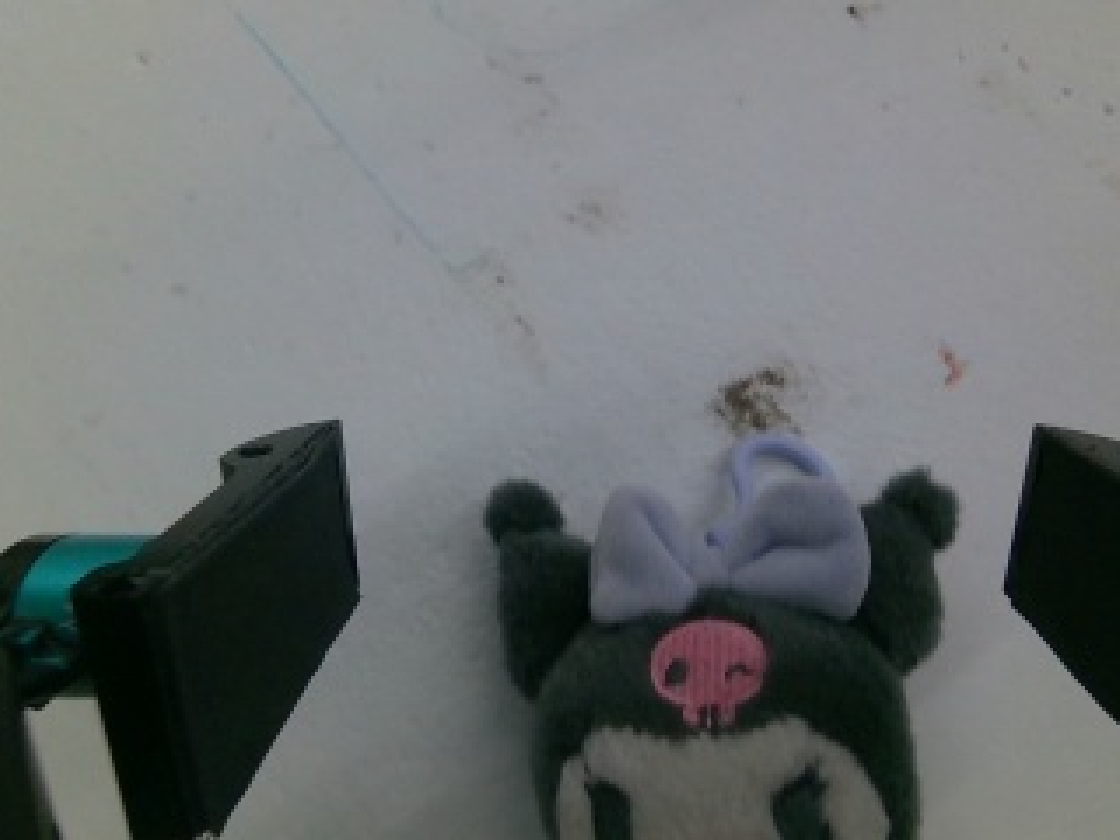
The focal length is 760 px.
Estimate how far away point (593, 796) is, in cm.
11.8
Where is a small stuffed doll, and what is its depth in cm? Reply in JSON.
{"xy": [715, 652], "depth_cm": 12.2}
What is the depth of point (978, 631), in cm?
17.0
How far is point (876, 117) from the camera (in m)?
0.235
